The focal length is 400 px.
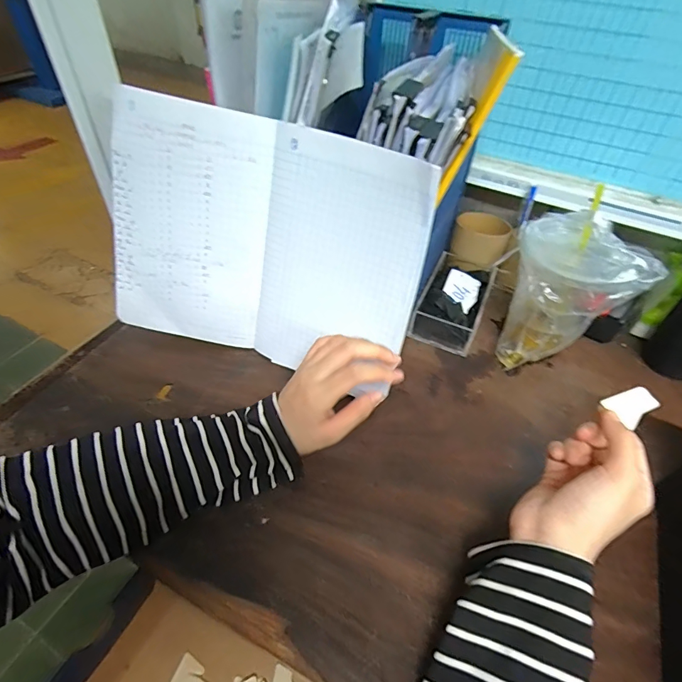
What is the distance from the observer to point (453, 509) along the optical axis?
1.238 feet

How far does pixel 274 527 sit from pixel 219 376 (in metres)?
0.184

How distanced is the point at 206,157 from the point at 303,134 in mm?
99

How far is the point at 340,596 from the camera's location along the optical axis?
0.323 metres

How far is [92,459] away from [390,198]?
339 millimetres

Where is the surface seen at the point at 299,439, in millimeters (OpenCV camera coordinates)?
(-36, 85, 350)

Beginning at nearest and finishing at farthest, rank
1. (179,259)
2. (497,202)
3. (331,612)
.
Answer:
(331,612) < (179,259) < (497,202)

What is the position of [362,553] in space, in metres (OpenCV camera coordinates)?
(0.019, 0.182, 0.346)

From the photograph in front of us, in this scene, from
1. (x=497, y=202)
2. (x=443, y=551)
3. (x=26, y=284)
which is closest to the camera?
(x=443, y=551)

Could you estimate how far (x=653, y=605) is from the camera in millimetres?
330

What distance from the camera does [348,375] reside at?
0.326 meters

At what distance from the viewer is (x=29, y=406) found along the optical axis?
1.388ft

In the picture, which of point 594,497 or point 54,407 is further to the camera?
point 54,407

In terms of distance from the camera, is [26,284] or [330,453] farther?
[26,284]

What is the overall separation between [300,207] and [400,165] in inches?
4.44

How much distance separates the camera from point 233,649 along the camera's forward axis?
41.3 centimetres

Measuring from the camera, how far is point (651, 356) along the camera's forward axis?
1.667 feet

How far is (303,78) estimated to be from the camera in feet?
1.204

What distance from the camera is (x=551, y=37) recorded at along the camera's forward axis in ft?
1.492

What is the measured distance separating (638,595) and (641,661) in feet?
0.154

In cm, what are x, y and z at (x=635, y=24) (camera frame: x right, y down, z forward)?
(30.7, -33.0, 42.2)

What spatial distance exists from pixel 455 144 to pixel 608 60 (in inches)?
11.16

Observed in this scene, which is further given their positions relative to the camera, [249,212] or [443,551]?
[249,212]
